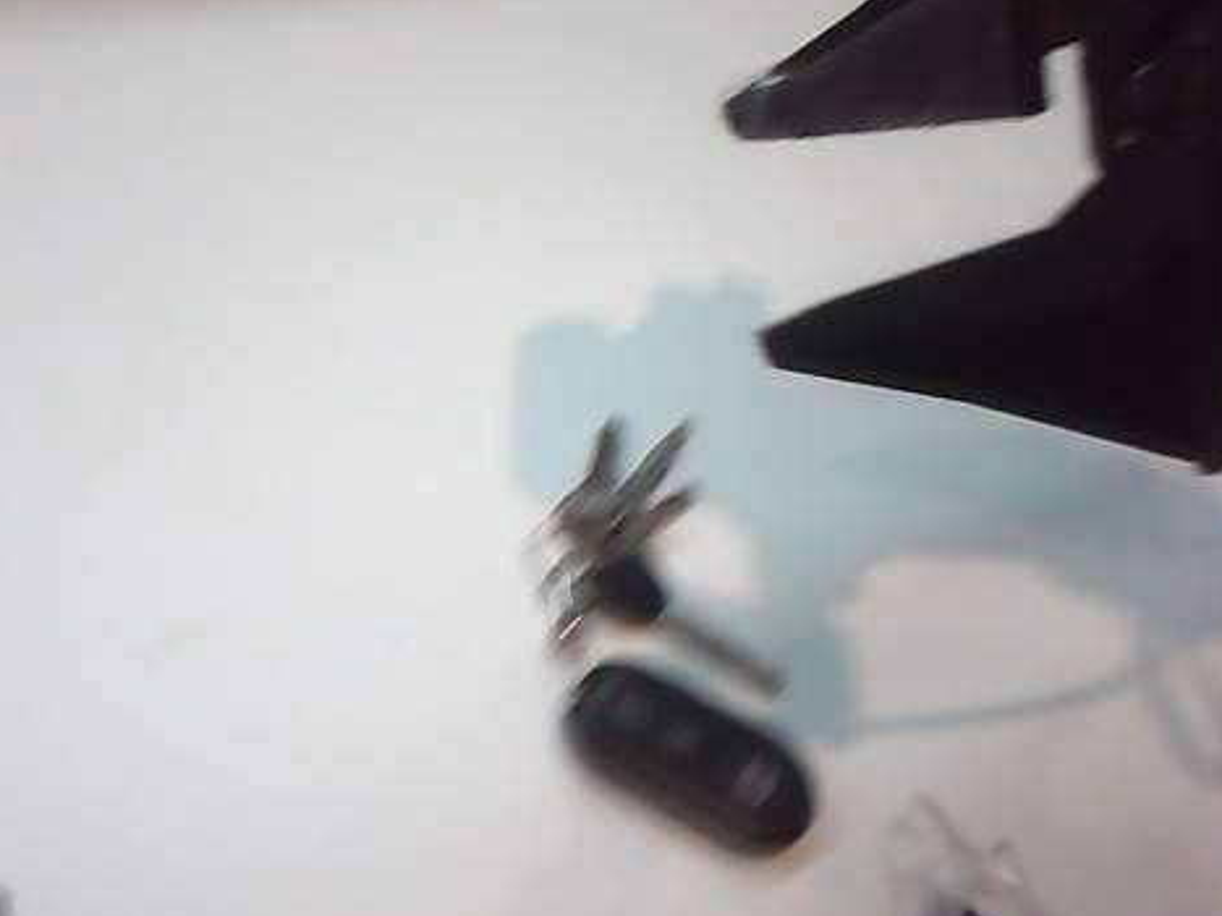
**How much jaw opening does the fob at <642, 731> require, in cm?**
2.9 cm

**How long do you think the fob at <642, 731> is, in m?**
0.068 m

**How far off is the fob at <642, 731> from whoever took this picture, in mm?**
306 mm

